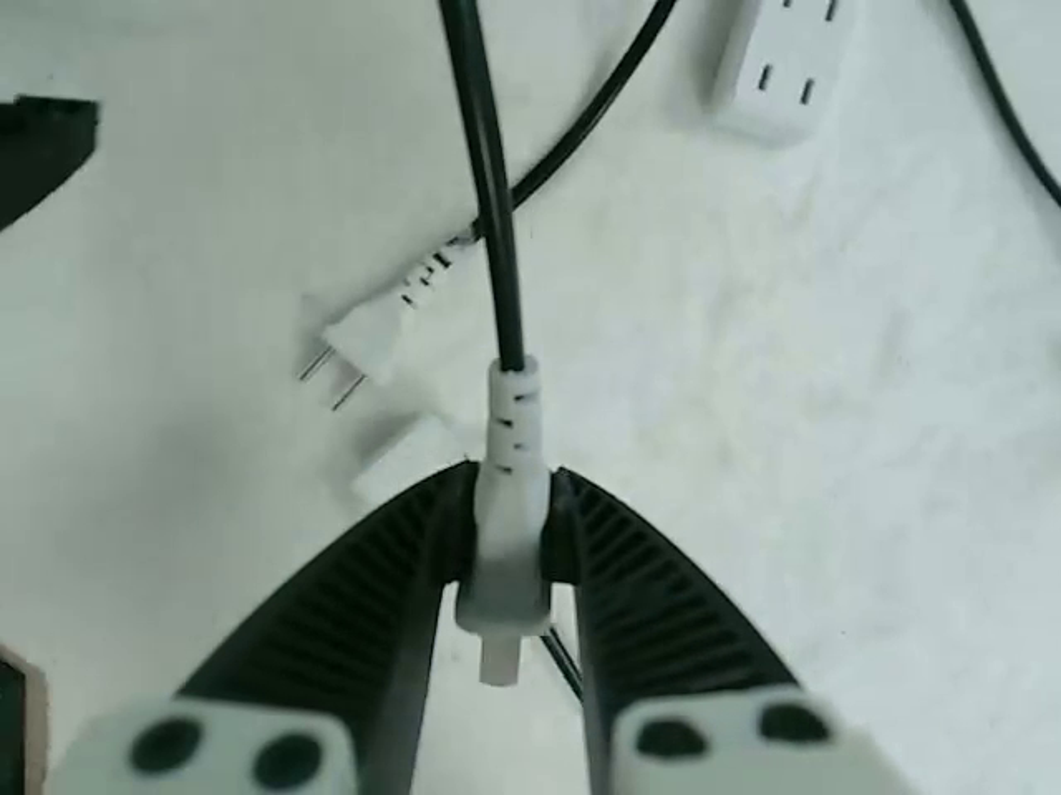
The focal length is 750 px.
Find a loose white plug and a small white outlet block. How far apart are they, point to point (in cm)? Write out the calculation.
Loose white plug: pixel (365, 348), depth ≈ 21.1 cm
Small white outlet block: pixel (400, 459), depth ≈ 22.6 cm
Difference across the image ≈ 3.3 cm
Depth difference = 22.6 - 21.1 = 1.5 cm
Total distance = √(difference across the image² + depth difference²) = √(3.3² + 1.5²) = 3.6 cm
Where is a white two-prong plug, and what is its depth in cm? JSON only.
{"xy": [501, 562], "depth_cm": 12.2}
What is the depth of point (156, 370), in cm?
22.1
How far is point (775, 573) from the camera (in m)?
0.233
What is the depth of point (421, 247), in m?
0.219
